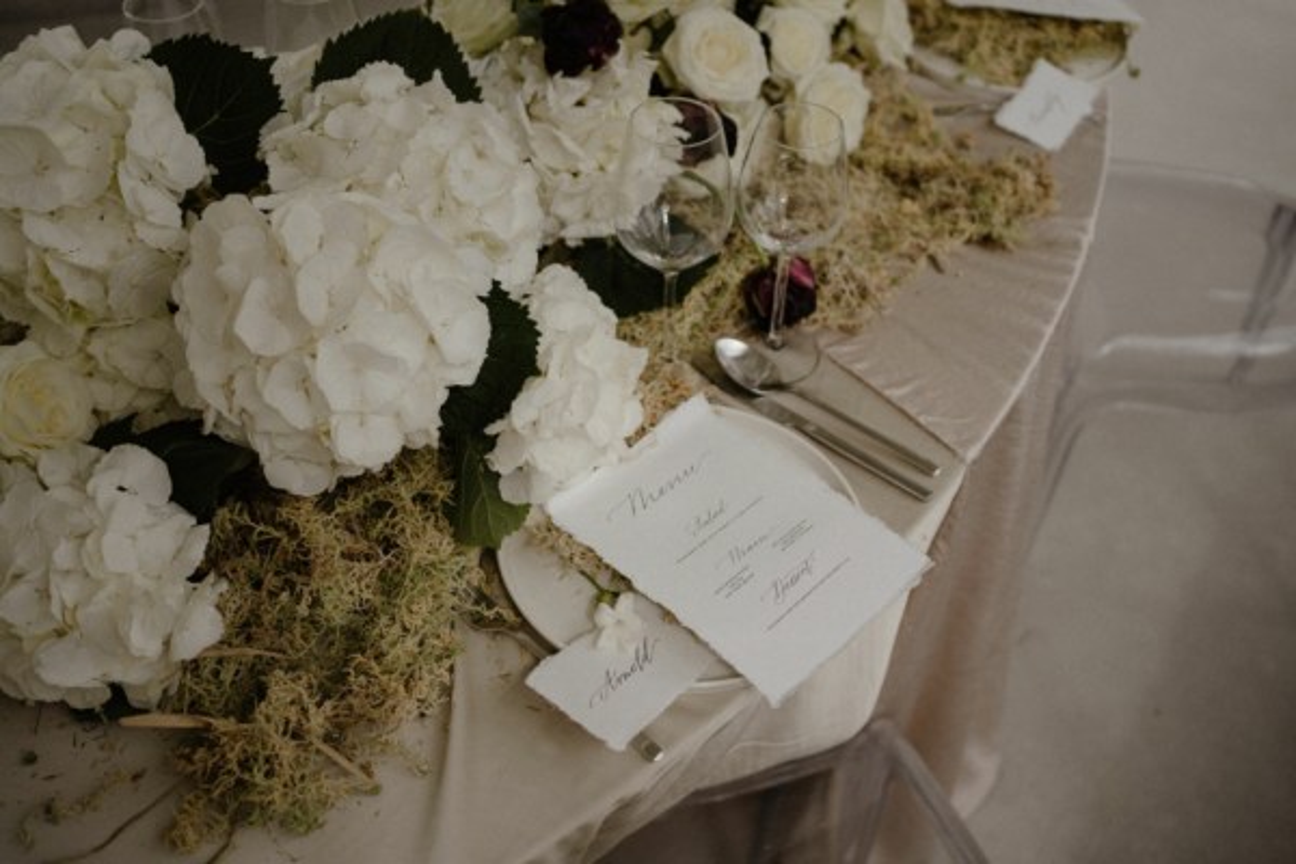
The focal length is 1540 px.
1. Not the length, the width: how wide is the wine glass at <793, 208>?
7.2 cm
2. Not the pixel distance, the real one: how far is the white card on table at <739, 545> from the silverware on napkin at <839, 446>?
12.6 cm
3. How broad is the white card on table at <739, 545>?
12.2 cm
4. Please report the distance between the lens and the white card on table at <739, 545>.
94.3 cm
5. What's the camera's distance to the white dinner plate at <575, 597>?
92.2 cm
